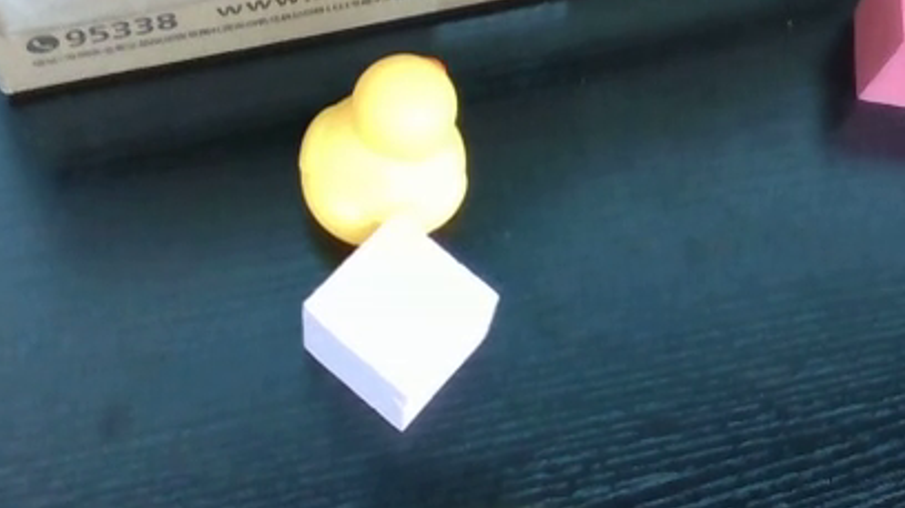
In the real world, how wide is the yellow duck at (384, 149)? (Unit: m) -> 0.05
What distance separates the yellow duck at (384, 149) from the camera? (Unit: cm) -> 37
